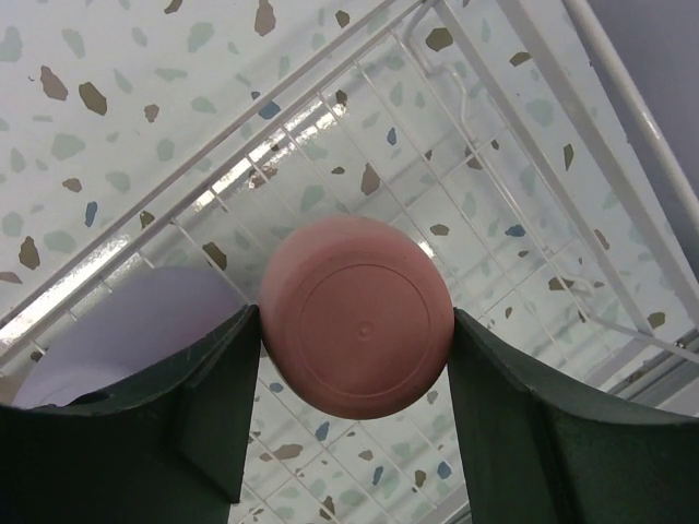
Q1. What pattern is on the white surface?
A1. It has a terrazzo-style pattern of scattered brown, green and blue chips.

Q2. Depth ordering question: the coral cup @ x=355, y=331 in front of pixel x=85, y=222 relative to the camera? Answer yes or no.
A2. Yes.

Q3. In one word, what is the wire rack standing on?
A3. Countertop

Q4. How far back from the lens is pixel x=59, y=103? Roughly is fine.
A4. Approximately 257mm.

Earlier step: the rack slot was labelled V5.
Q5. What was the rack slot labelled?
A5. The rack slot was labelled V5.

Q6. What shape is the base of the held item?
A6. Its base is round.

